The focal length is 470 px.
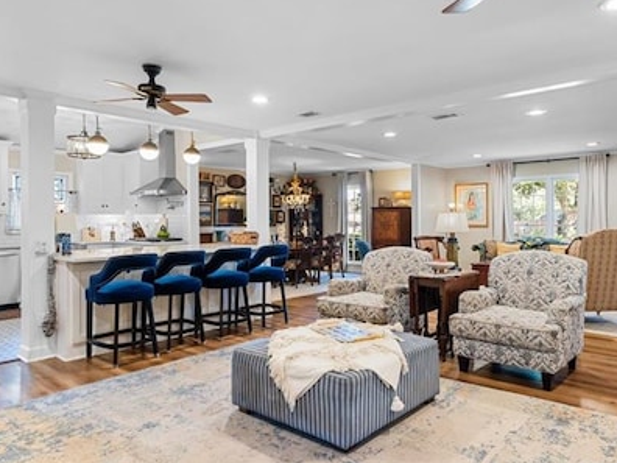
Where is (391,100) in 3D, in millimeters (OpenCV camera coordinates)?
(886, -1369, 4828)

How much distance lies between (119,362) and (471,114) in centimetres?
451

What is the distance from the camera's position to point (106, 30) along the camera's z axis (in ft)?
10.3

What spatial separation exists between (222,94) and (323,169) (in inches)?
264

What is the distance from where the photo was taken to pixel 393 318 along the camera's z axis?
438cm

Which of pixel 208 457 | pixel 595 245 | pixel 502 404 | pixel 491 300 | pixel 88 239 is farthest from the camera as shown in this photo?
pixel 88 239

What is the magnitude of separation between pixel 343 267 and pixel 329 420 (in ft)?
27.7

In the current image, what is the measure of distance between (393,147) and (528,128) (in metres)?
2.32

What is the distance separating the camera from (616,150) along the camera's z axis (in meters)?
7.75

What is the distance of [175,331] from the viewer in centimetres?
506

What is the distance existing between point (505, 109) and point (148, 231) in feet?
19.1

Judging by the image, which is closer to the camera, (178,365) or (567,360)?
(567,360)

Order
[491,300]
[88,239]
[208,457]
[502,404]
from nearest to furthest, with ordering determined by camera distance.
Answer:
[208,457], [502,404], [491,300], [88,239]

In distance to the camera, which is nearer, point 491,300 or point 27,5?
point 27,5

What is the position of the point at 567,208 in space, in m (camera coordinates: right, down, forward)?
(5.04, -0.45, 8.65)

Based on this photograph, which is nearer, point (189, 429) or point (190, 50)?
point (189, 429)

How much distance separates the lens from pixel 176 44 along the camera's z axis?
133 inches

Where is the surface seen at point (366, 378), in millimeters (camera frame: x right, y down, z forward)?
(331, 804, 2576)

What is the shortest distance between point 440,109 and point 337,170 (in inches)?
270

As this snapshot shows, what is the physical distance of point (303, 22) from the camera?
117 inches

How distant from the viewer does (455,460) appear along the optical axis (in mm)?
2389

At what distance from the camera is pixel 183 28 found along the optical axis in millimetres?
3108

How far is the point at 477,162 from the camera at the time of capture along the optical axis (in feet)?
31.6
